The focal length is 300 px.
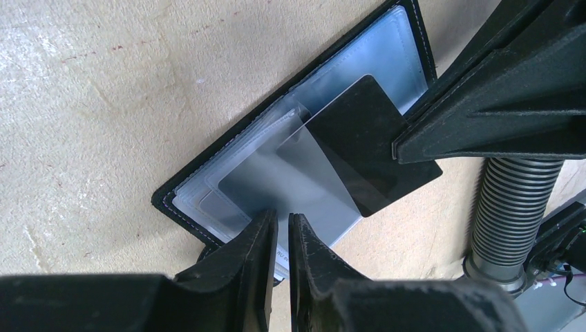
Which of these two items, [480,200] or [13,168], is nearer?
[13,168]

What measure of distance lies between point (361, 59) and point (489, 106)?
59 millimetres

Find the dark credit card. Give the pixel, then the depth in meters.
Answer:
(366, 148), 0.149 meters

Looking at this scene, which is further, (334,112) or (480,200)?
(480,200)

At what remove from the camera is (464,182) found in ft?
0.829

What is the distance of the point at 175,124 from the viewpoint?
125mm

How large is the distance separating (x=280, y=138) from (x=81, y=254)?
0.103 m

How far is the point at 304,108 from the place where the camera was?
0.142m

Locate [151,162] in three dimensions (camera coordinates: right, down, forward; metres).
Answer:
(-0.062, -0.002, 0.127)

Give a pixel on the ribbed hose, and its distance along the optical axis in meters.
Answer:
(508, 208), 0.240 meters

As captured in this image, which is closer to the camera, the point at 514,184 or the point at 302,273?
the point at 302,273

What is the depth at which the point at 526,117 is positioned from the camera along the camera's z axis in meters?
0.125

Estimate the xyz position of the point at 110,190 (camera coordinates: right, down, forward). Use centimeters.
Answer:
(-7.9, 1.0, 12.5)

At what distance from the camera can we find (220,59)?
0.122 m

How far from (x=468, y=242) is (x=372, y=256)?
0.138 metres

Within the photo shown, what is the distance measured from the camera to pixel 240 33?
0.121 metres

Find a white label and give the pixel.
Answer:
[280,258]

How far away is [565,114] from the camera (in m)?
0.114

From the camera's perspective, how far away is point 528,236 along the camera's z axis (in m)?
0.251

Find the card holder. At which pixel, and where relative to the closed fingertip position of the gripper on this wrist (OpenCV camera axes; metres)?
[360,56], offset (0.038, -0.077, -0.006)

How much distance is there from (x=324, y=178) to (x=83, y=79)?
0.111 meters
